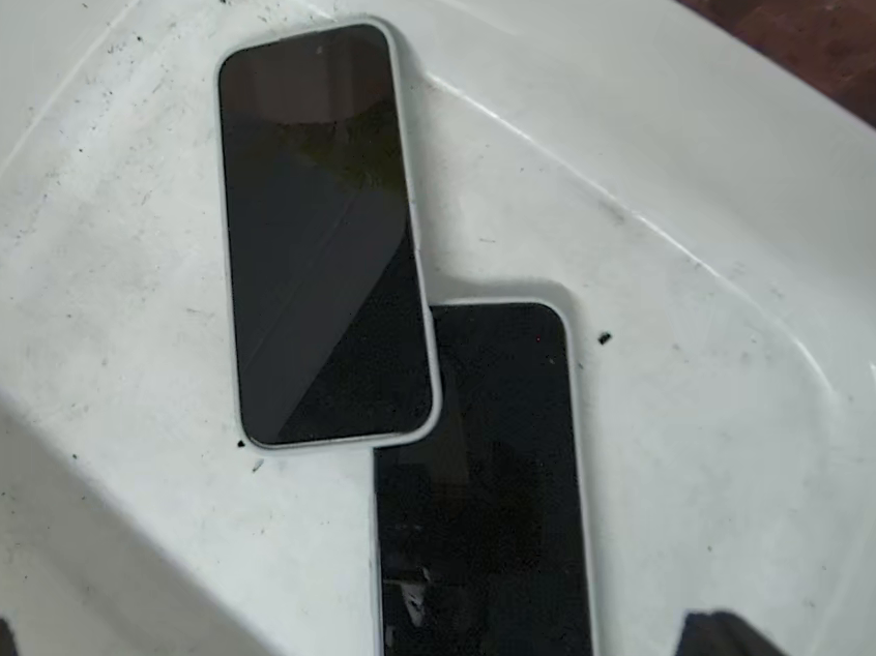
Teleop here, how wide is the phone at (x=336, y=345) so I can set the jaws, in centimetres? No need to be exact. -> 7 centimetres
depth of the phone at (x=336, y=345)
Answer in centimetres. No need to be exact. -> 25 centimetres
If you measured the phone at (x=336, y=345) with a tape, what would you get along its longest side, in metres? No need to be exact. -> 0.14 metres
